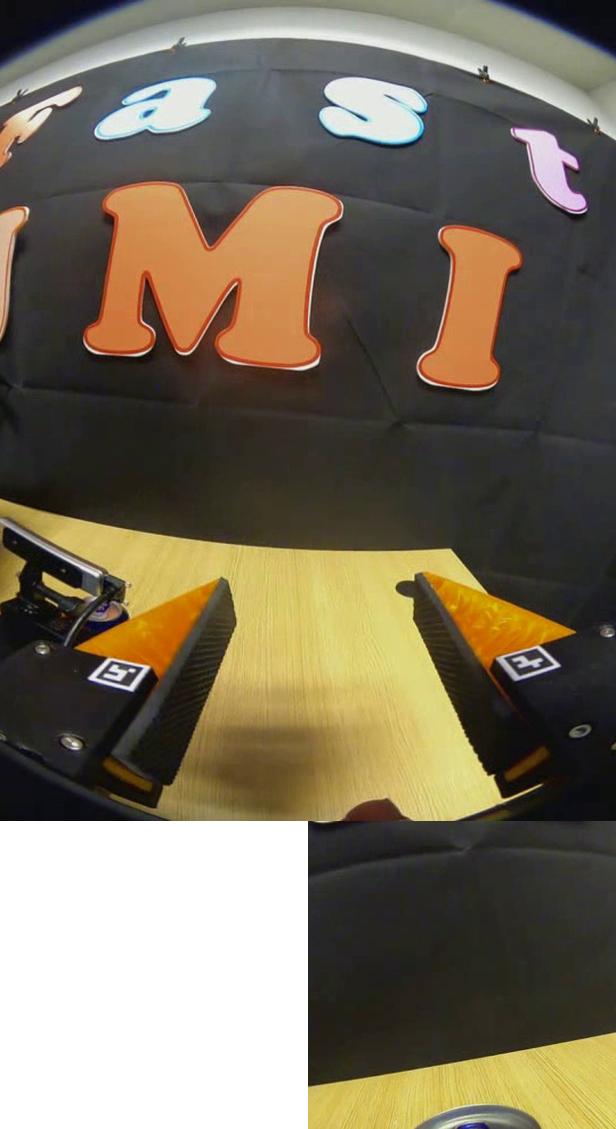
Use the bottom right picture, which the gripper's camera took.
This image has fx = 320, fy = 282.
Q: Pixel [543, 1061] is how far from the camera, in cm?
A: 42.7
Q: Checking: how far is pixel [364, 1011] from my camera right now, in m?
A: 0.423
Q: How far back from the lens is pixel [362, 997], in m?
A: 0.416
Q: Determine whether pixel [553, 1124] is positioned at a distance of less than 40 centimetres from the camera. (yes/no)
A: Yes.
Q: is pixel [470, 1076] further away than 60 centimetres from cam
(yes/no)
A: No.
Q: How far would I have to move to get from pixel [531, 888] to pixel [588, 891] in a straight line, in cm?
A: 8.7
